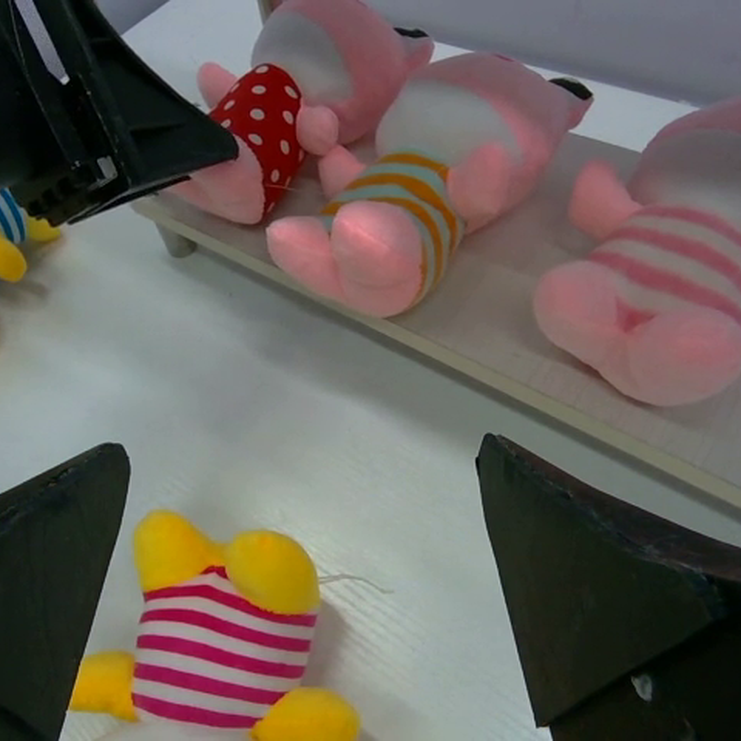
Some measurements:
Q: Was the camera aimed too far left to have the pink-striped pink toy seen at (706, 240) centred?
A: yes
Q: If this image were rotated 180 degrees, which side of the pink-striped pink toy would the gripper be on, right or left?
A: right
